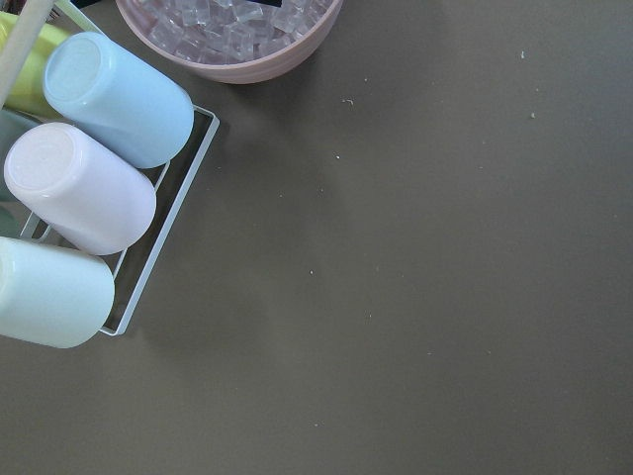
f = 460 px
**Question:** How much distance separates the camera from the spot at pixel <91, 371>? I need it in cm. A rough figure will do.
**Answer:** I'd estimate 42cm.

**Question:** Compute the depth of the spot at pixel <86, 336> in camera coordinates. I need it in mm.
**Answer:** 334mm from the camera.

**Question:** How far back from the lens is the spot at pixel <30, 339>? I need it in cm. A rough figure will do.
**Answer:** It's 31cm away.

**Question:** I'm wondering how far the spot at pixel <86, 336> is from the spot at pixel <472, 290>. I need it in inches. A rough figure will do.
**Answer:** About 12in, straight-line.

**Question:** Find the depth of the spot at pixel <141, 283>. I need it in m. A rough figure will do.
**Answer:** The camera is 0.43m from the spot at pixel <141, 283>.

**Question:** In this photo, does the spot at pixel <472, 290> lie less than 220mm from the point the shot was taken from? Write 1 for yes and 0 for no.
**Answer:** 0

